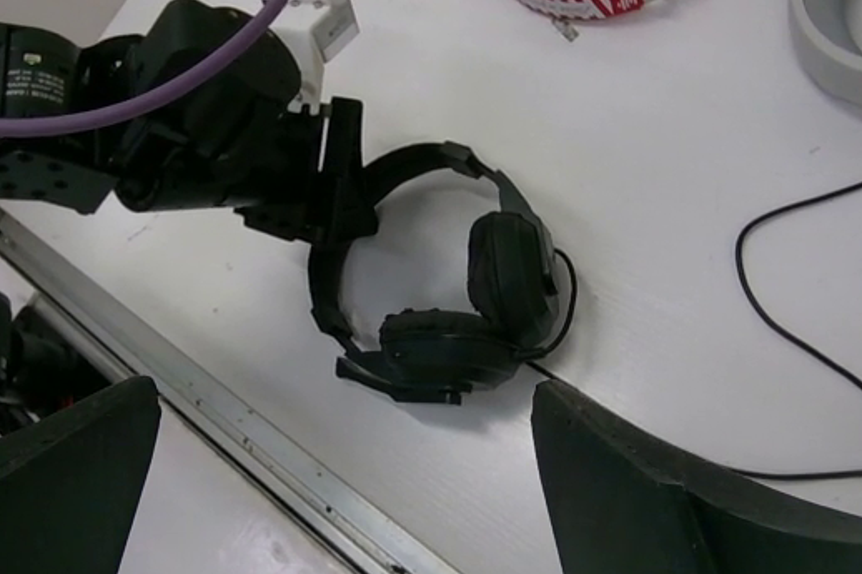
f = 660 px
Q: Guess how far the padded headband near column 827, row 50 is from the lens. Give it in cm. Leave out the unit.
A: 37.9
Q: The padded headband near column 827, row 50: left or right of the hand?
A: right
